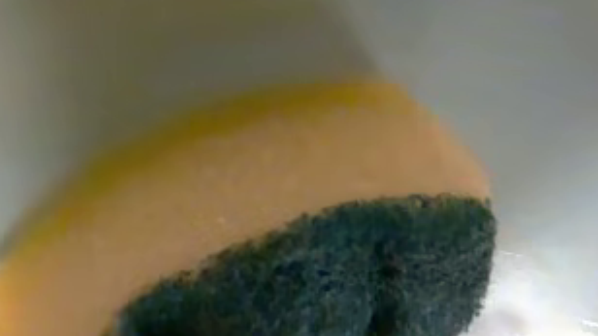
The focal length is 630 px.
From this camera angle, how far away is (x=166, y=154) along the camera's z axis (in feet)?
0.26

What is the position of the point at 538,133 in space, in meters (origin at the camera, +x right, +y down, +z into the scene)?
(0.037, -0.005, 0.097)

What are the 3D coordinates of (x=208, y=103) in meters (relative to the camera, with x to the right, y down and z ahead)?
(-0.011, -0.008, 0.080)

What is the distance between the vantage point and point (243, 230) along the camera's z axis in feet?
0.25

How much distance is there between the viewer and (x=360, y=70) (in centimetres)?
8.5

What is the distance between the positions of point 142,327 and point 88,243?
0.040ft

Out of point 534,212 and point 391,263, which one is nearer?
point 391,263

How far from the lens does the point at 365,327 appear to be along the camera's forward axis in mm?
78

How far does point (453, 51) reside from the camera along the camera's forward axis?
0.09 metres

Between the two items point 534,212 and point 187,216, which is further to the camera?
point 534,212

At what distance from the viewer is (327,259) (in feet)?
0.25

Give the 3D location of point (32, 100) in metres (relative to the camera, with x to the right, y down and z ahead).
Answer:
(-0.031, -0.008, 0.074)

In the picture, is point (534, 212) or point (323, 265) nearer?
point (323, 265)

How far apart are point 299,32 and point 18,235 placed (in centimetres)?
4.3

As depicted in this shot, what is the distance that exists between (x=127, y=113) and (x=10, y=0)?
0.69 inches

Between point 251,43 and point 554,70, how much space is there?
4.6cm

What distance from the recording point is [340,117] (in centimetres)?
8.2

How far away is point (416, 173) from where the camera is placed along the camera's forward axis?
8.2 centimetres

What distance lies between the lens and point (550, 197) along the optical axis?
102mm

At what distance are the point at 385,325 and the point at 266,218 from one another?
0.83 inches
